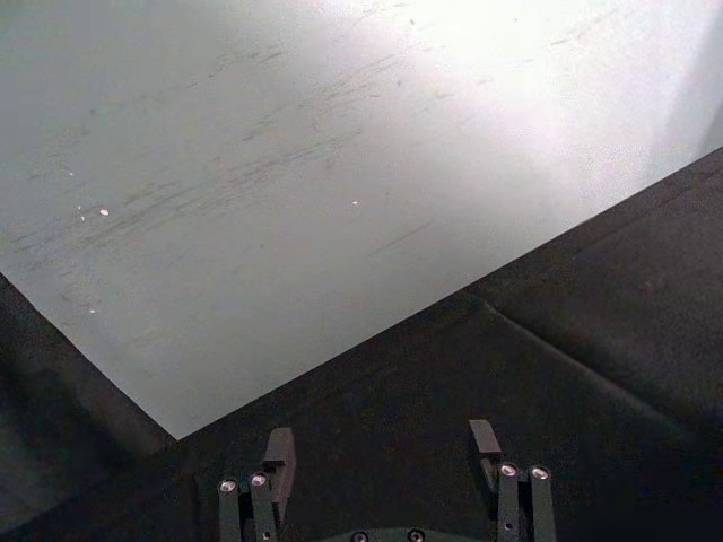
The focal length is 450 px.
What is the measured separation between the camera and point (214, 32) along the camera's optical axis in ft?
1.832

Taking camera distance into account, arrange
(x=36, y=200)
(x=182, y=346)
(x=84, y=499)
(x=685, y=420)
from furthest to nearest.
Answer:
1. (x=182, y=346)
2. (x=36, y=200)
3. (x=84, y=499)
4. (x=685, y=420)

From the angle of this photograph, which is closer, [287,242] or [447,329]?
[447,329]

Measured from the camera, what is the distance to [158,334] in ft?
2.155

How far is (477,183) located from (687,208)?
13.78 inches

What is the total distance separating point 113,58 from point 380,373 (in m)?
0.488

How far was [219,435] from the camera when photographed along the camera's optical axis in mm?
393

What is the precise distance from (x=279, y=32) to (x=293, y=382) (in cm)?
45.0

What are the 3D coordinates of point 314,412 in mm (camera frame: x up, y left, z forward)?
(-126, 41, 376)

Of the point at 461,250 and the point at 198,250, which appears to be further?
the point at 461,250

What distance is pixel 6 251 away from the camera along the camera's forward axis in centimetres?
55.7

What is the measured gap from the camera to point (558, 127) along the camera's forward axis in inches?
30.57

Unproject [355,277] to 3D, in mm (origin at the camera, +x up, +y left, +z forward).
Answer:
(-21, 13, 734)

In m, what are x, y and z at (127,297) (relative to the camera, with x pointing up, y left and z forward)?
(-0.047, 0.333, 0.624)

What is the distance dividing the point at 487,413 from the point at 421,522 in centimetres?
8.8

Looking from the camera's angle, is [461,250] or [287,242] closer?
[287,242]

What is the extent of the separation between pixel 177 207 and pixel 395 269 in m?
0.353

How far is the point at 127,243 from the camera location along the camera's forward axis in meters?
0.601

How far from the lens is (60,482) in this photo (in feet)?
1.780

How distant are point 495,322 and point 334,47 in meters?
0.440

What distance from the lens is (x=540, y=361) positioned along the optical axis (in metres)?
0.342

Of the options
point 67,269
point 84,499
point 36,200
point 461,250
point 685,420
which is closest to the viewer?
point 685,420

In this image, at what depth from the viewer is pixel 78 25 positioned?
1.678ft
